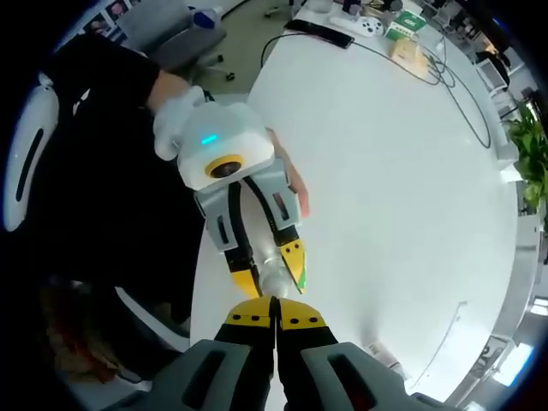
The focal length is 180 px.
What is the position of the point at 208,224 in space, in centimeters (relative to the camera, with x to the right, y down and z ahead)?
(-7.0, 1.3, 16.3)

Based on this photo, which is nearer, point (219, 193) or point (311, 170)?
point (219, 193)

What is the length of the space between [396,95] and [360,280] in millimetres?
360

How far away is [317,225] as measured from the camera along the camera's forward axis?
0.233 m

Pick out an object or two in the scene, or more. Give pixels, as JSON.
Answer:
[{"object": "sleeve", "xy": [103, 86]}]

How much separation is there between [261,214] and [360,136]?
7.48 inches

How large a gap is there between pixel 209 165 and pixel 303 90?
0.236 metres

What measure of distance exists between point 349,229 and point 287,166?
4.84 inches

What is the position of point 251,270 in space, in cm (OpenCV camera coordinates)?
(-2.9, 5.5, 16.3)

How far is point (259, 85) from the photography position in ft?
0.809

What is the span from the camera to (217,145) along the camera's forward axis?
0.324 feet

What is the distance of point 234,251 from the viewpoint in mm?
162

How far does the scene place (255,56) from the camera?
110.3cm

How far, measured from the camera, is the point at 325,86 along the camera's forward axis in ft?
0.827

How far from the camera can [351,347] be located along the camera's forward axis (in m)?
0.053

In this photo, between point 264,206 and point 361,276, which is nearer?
point 264,206

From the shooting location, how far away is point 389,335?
0.224 metres

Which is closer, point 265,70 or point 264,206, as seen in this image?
point 264,206
